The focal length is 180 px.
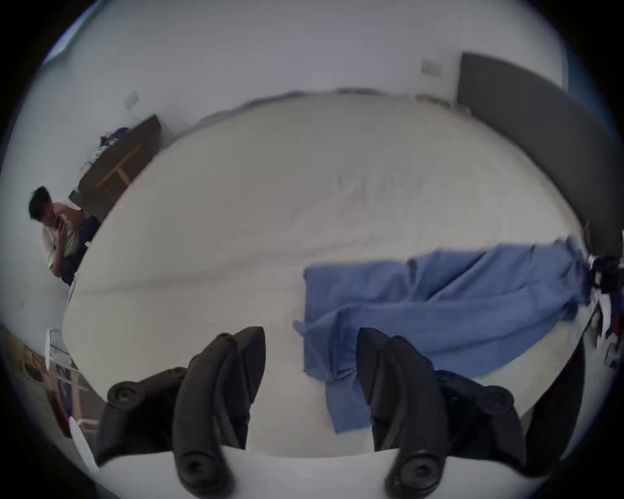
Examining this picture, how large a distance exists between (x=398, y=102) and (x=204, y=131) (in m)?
1.001

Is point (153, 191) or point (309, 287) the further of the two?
point (153, 191)

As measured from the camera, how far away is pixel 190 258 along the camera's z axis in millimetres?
239

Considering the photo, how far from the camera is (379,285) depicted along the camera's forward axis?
183 millimetres

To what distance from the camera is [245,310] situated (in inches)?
7.44

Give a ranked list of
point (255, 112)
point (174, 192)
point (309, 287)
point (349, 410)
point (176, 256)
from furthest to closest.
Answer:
point (255, 112)
point (174, 192)
point (176, 256)
point (309, 287)
point (349, 410)

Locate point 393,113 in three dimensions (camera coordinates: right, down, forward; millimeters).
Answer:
(310, -525, 540)

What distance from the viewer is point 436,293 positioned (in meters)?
0.172

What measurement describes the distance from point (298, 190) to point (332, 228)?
102 mm

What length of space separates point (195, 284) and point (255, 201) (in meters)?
0.161

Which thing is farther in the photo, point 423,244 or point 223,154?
point 223,154

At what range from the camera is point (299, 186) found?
0.301 meters

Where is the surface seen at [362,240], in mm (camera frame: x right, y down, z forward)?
(63, -12, 225)

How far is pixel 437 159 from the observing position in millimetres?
330

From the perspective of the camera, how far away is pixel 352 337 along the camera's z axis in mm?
159

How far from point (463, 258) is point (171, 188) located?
640 mm

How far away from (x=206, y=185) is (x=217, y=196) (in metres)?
0.070

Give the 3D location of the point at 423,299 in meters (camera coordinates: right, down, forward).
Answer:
(0.120, 0.053, 0.172)

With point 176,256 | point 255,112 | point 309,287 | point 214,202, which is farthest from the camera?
point 255,112

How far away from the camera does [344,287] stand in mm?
187

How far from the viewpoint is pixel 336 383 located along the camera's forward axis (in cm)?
13.9

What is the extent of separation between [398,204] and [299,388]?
0.883 ft

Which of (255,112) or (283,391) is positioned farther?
(255,112)
